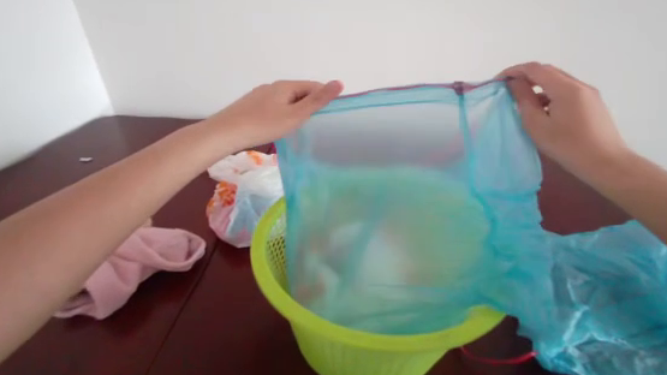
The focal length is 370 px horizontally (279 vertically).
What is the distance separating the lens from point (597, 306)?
56.4 centimetres

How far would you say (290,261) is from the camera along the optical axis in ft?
1.479

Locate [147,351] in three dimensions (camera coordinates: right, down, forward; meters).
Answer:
(-0.240, 0.271, 0.601)

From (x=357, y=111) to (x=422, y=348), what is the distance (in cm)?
27.8

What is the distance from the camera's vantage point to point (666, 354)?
52.6 centimetres

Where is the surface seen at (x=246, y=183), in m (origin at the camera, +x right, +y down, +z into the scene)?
(-0.145, -0.014, 0.657)

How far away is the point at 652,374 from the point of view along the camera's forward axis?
508 millimetres

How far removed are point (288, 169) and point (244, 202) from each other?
0.736ft

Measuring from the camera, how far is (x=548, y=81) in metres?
0.317

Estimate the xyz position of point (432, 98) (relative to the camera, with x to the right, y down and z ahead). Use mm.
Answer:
(108, -127, 383)

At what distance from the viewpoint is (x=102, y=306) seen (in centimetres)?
53.9

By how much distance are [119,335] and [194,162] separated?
15.83 inches

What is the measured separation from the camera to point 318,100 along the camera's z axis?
1.203 feet

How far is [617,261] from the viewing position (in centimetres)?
60.4

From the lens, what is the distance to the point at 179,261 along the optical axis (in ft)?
1.957
